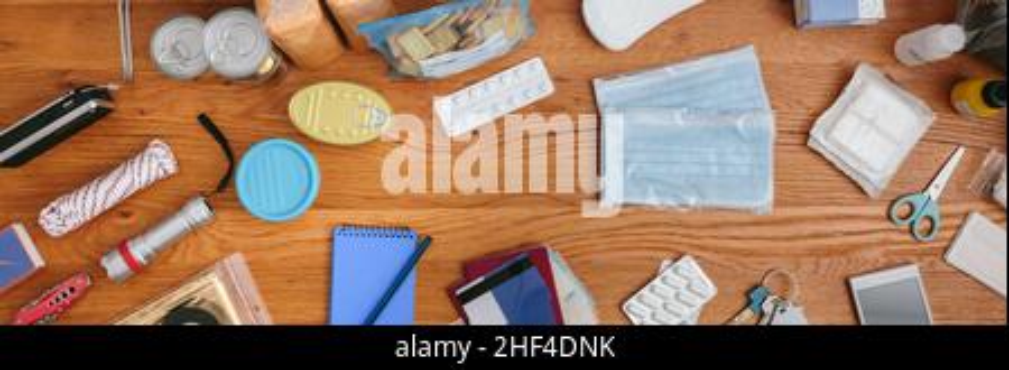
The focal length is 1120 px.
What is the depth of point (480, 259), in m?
1.148
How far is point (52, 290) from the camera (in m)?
1.137
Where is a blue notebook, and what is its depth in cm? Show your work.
Location: (371, 274)
Endpoints: (359, 324), (375, 227)
Apparent span = √((375 - 359)² + (324 - 227)²) = 98 px
Actual span ≈ 10.1 cm
Depth = focal length × actual span / apparent span = 1120 × 10.1 / 98 = 115.4 cm
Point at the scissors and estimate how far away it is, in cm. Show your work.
Location: (927, 202)
Endpoints: (911, 234), (963, 146)
Apparent span = √((963 - 911)² + (234 - 146)²) = 102 px
Actual span ≈ 10.5 cm
Depth = focal length × actual span / apparent span = 1120 × 10.5 / 102 = 115.3 cm
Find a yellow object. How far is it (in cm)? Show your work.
Location: (339, 113)
Endpoints: (288, 108), (391, 117)
Apparent span = √((391 - 288)² + (117 - 108)²) = 103 px
Actual span ≈ 10.6 cm
Depth = focal length × actual span / apparent span = 1120 × 10.6 / 103 = 115.3 cm
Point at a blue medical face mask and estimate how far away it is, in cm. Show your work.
Location: (689, 135)
Endpoints: (604, 142), (772, 128)
Apparent span = √((772 - 604)² + (142 - 128)²) = 169 px
Actual span ≈ 17.5 cm
Depth = focal length × actual span / apparent span = 1120 × 17.5 / 169 = 116.0 cm
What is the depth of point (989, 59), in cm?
115.5
